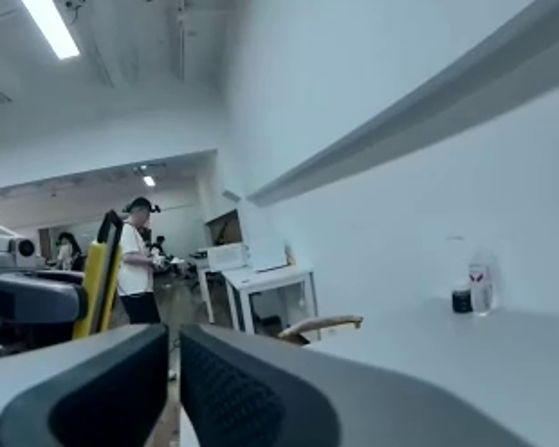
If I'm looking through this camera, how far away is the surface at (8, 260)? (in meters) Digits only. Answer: 0.159
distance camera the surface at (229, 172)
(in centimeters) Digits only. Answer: 295.8
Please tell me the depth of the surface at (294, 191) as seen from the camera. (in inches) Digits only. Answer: 84.3
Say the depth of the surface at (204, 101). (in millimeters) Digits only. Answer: 2956
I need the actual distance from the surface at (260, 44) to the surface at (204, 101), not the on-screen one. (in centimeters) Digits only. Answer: 148.4
